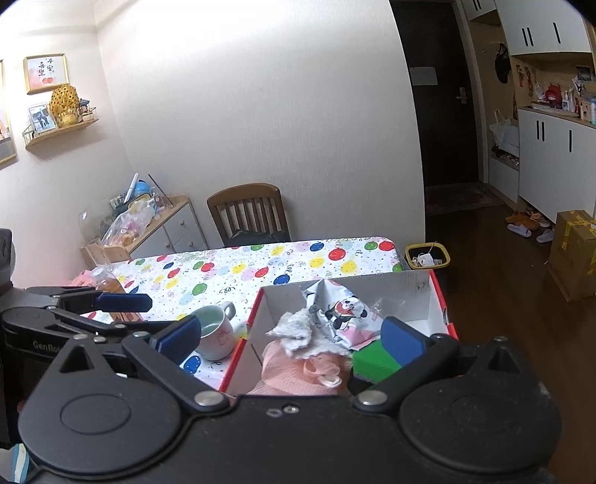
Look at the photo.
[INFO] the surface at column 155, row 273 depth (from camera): 806 mm
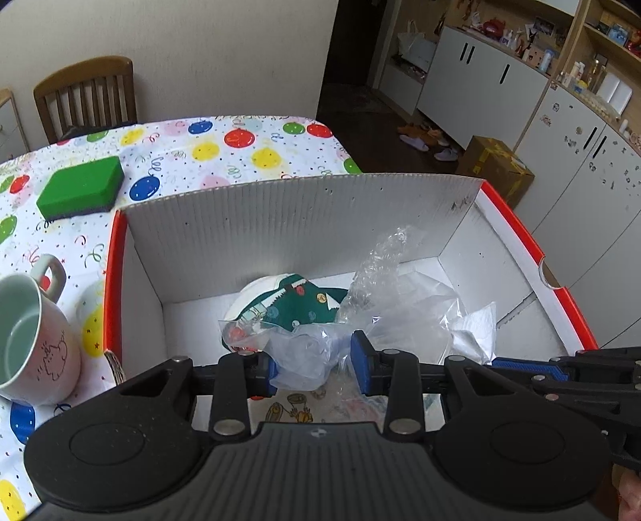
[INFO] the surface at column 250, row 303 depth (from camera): 183 mm
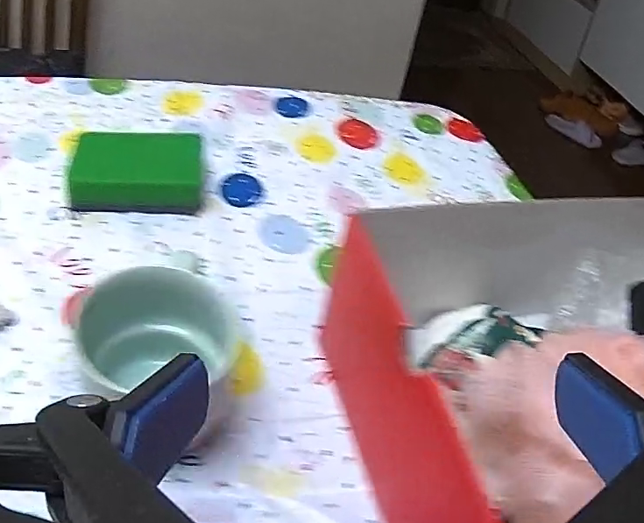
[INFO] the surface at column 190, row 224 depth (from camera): 476 mm
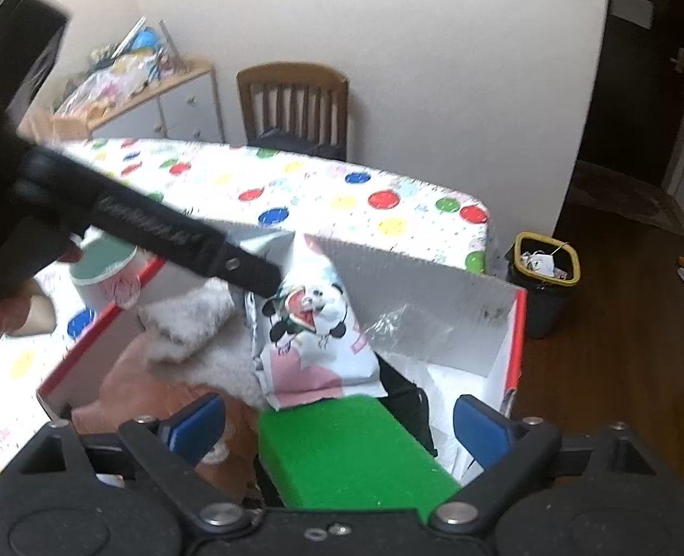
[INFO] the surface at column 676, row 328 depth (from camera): 1238 mm
